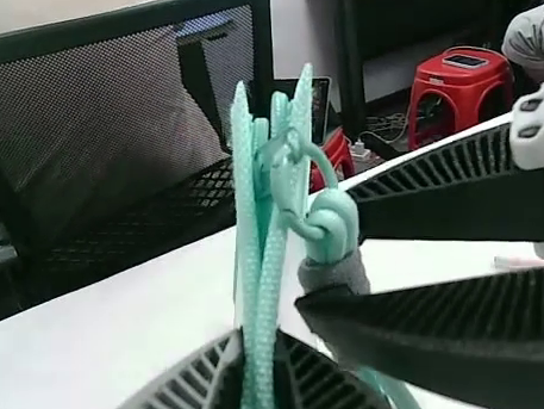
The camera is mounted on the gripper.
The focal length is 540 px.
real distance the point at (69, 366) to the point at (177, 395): 41.3 centimetres
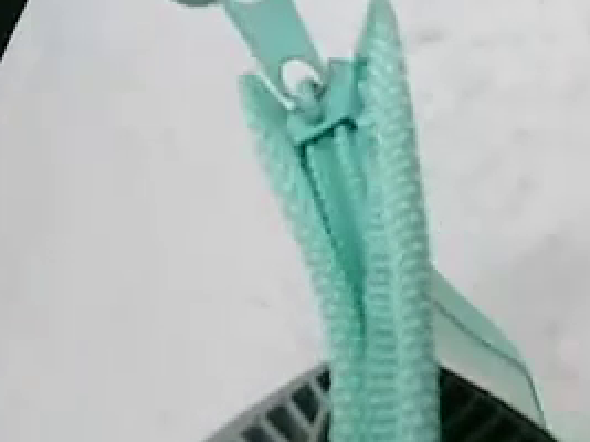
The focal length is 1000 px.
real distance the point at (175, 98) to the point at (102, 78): 5.6 centimetres
